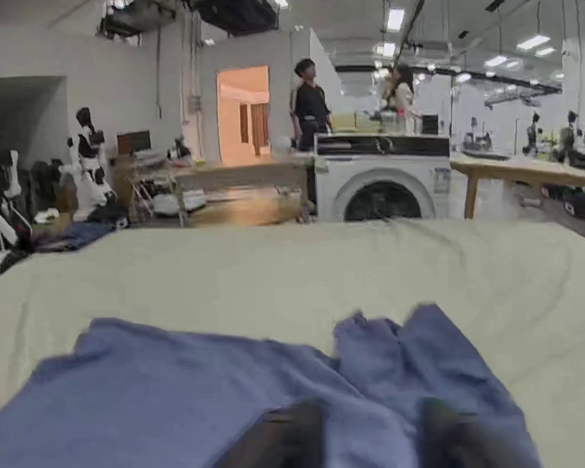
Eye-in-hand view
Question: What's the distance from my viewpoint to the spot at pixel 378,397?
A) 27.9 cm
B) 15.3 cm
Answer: A

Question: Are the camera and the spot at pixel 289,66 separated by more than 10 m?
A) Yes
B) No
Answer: B

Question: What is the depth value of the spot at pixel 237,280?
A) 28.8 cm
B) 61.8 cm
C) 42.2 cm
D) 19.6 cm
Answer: B

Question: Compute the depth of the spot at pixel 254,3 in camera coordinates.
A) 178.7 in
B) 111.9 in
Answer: A

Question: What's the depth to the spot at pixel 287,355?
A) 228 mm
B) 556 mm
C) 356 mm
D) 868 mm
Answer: C

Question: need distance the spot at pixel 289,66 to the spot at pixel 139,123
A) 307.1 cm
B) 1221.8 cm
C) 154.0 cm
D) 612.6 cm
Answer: A

